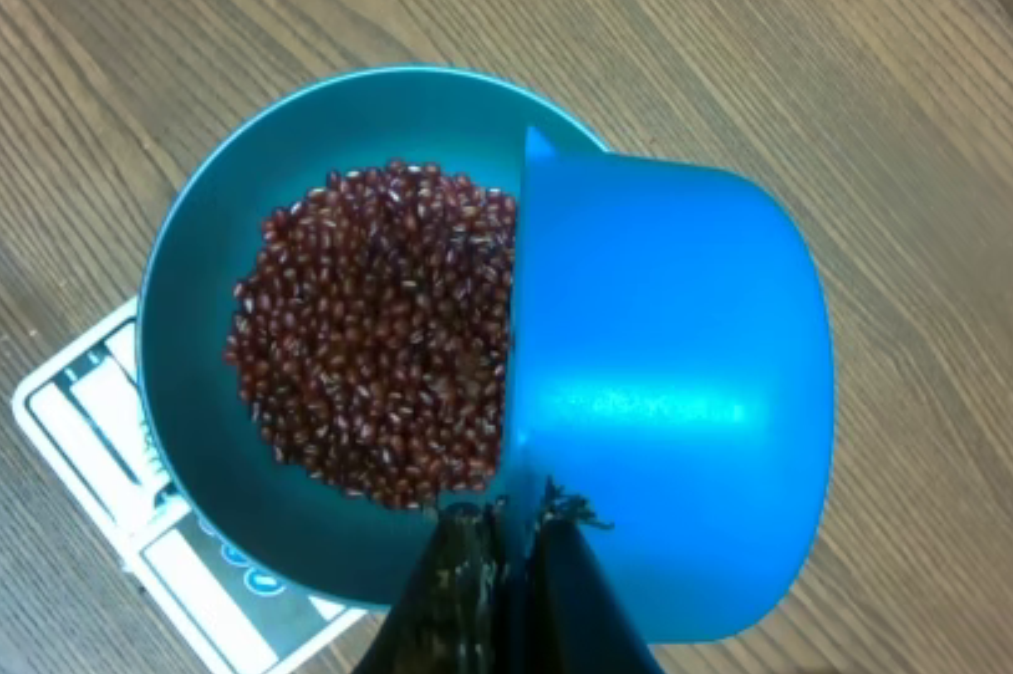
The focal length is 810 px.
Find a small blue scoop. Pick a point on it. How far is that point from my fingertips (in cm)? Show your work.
Where the fingertips would meet: at (526, 548), depth ≈ 9.5 cm
Small blue scoop: at (670, 409), depth ≈ 9.5 cm
Ahead = object depth - fingertip depth = 9.5 - 9.5 = 0.0 cm
Right of the fingertips ≈ 1.7 cm
Down from the fingertips ≈ -1.6 cm
Distance = sqrt(ahead^2 + right^2 + down^2) = sqrt(0.0^2 + 1.7^2 + (-1.6)^2) = 2.3 cm
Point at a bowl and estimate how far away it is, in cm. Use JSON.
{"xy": [426, 115], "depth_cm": 28.2}
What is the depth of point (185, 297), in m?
0.260
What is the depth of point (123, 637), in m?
0.318
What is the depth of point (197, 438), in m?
0.254
